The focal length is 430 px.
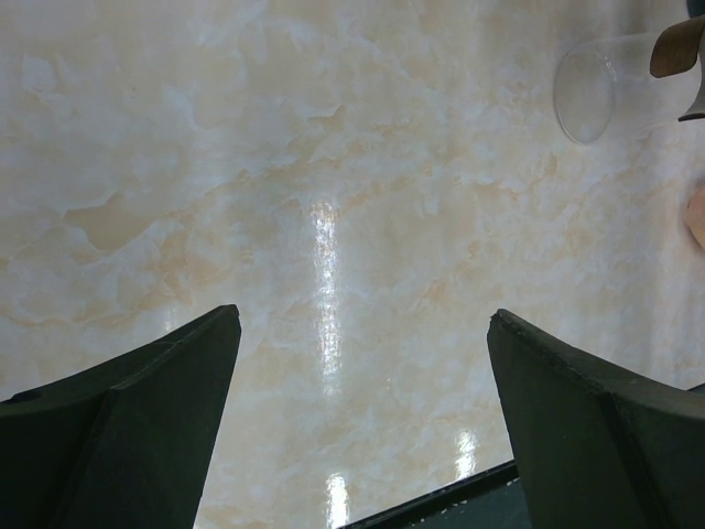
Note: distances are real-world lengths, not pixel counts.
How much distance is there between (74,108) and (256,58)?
10.3 centimetres

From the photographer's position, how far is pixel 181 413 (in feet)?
0.343

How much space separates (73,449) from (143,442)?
22mm

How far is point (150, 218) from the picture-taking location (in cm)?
24.5

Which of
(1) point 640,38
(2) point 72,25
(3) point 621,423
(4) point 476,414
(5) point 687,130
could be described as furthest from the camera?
(5) point 687,130

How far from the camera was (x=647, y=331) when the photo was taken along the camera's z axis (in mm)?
484

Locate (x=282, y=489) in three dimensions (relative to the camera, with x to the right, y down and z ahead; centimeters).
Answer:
(-5.4, 16.0, 30.5)

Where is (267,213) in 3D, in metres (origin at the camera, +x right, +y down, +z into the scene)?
(-0.058, -0.033, 0.274)

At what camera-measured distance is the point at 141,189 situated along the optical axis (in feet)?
0.790

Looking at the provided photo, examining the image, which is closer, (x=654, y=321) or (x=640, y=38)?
(x=640, y=38)

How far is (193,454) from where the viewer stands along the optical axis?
0.112 metres

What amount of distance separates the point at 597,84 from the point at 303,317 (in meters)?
0.346

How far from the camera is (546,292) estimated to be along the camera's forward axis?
40.1 cm

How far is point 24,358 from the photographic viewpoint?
22.6 cm

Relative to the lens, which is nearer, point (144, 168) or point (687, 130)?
point (144, 168)

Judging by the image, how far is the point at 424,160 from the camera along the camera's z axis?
0.322 m

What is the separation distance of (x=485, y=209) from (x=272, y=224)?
0.179 meters

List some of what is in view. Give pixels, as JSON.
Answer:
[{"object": "clear glass cup", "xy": [596, 93]}]
